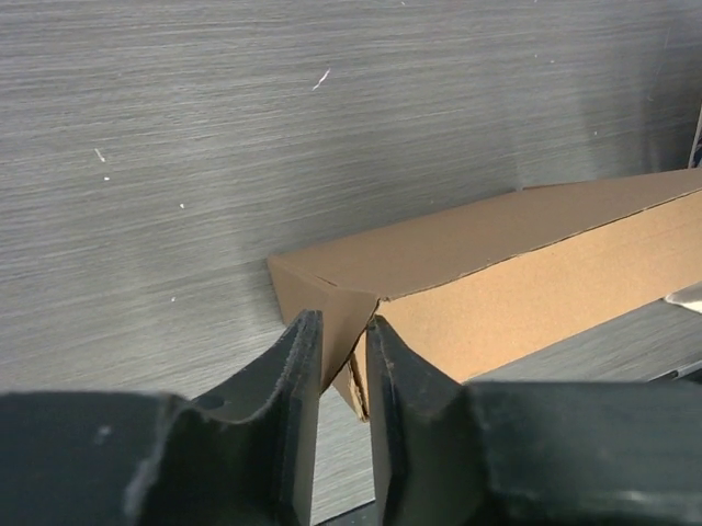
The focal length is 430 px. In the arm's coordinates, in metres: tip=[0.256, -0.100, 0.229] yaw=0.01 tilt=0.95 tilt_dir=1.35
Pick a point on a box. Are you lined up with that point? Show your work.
Box: at (488, 282)
Where the gripper would land, going straight down: (264, 297)
Error right in the image ≈ 0.076 m
Error up in the image ≈ 0.012 m
Image right, in the arm's axes = (cos(yaw), sin(yaw)) = (cos(0.01), sin(0.01)) = (1.000, 0.010)
Image up, in the arm's axes = (-sin(yaw), cos(yaw)) = (-0.010, 1.000)
Move = error right · image right + error up · image up = 0.076 · (1.000, 0.010) + 0.012 · (-0.010, 1.000) = (0.076, 0.013) m
Target = tip + move = (0.256, -0.100) + (0.076, 0.013) = (0.332, -0.087) m
Length of the move = √(0.076² + 0.013²) = 0.077 m
Lined up (within 0.02 m)? 0.077 ≥ 0.02, so no
